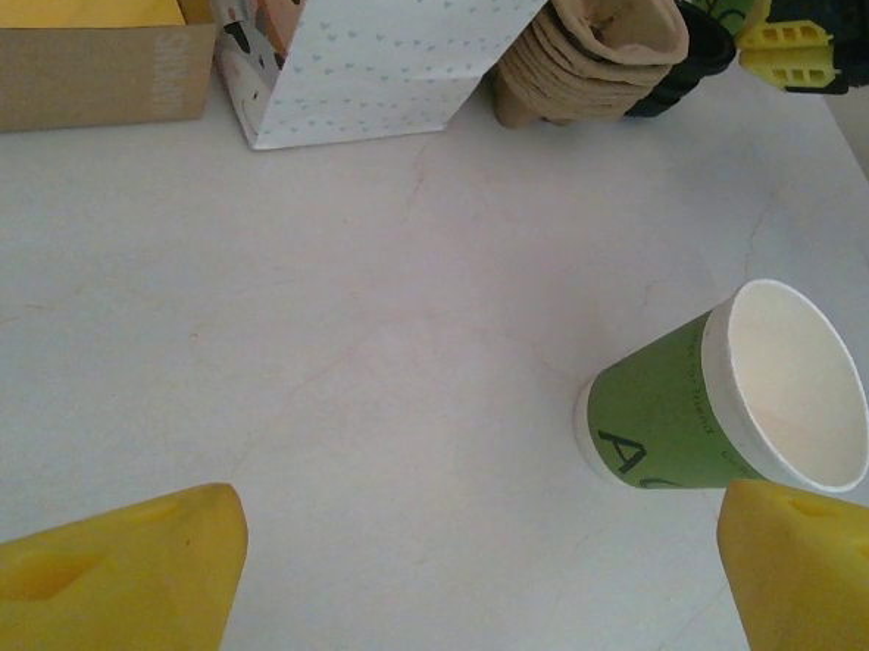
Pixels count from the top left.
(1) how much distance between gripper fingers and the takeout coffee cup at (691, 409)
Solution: roughly 161mm
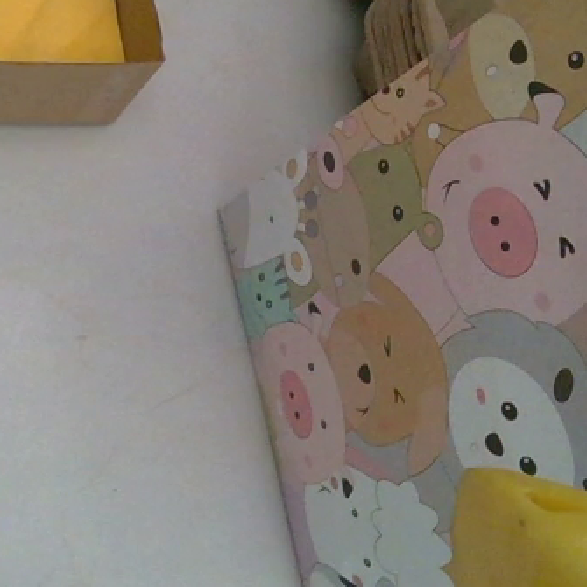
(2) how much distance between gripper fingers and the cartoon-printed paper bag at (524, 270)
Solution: roughly 141mm
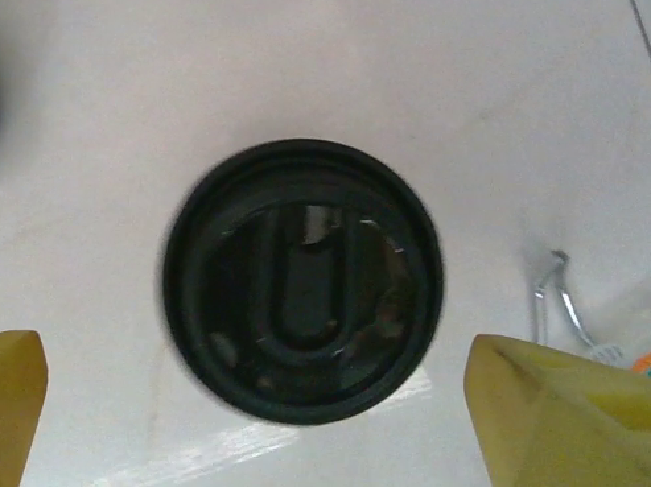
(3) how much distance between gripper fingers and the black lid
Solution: roughly 52mm
